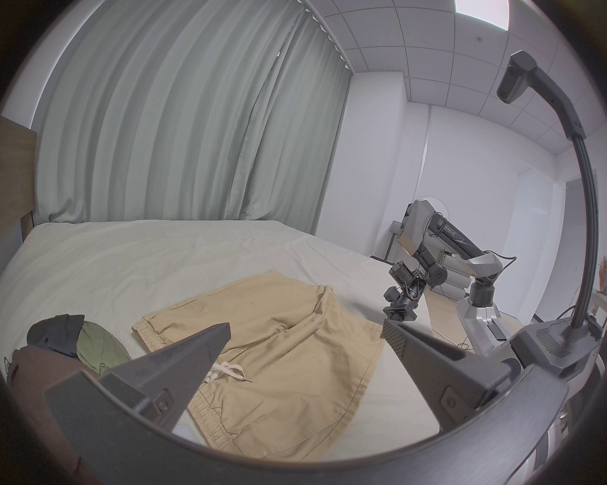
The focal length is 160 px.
Operator: The spot at pixel (328, 359) from the spot at pixel (395, 203), distance?
A) 4.0 ft B) 8.7 ft
Robot: B
Operator: For this image, determine the depth of the spot at pixel (359, 237).
A) 4.1 ft B) 12.3 ft C) 7.1 ft D) 2.3 ft
Robot: C
Operator: Give the depth of the spot at pixel (378, 284) relative to the camera.
A) 1.2 ft B) 2.3 ft C) 9.6 ft D) 4.7 ft
Robot: B
Operator: the spot at pixel (395, 203) vs the spot at pixel (269, 144), which is further away
A) the spot at pixel (269, 144) B) the spot at pixel (395, 203)
Robot: B
Operator: What distance separates the spot at pixel (328, 359) from the camera?
A) 0.6 ft B) 0.9 ft C) 1.4 ft D) 2.1 ft
Robot: B
Operator: Estimate the real-world distance between the spot at pixel (359, 237) and the spot at pixel (269, 144).
A) 5.2 ft B) 2.7 ft C) 0.7 ft D) 1.4 ft
Robot: A
Operator: The spot at pixel (300, 226) is how far from the camera?
A) 2.4 ft B) 1.4 ft C) 7.1 ft D) 4.1 ft
Robot: C
